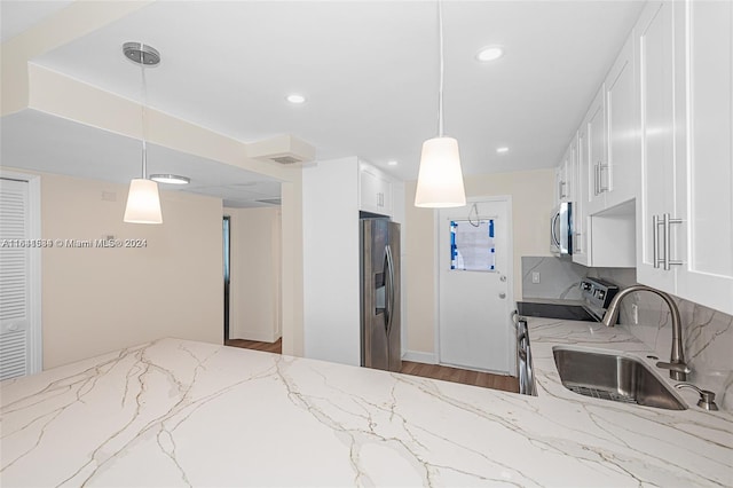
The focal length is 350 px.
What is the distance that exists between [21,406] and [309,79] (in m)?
1.69

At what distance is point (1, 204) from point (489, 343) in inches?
172

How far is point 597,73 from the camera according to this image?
62.3 inches

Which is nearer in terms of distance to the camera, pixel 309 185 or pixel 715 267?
pixel 715 267

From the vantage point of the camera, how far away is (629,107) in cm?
126

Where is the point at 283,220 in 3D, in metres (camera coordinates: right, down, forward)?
(-0.77, -0.22, 3.26)

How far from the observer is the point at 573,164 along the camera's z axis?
96.8 inches

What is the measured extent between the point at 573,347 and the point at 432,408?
1.36 meters

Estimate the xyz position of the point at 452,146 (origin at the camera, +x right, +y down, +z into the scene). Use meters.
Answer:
(0.26, -0.29, 1.04)

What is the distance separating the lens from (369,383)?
4.54ft

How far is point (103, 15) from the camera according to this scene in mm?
1196

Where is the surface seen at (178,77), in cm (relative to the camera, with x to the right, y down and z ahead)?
(-86, -76, 159)

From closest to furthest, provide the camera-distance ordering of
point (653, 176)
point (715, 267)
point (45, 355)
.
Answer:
point (715, 267)
point (653, 176)
point (45, 355)

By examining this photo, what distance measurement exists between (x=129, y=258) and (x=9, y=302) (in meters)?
0.90

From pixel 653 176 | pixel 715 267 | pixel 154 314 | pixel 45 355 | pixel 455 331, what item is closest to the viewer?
pixel 715 267

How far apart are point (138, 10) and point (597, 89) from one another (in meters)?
1.98

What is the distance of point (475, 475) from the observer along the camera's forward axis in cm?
83

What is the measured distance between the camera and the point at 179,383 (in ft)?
4.59

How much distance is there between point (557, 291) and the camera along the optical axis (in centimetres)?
367

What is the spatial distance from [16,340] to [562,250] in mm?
3895

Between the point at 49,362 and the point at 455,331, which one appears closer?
the point at 49,362

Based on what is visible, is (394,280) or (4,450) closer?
(4,450)

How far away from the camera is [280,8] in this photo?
114 centimetres
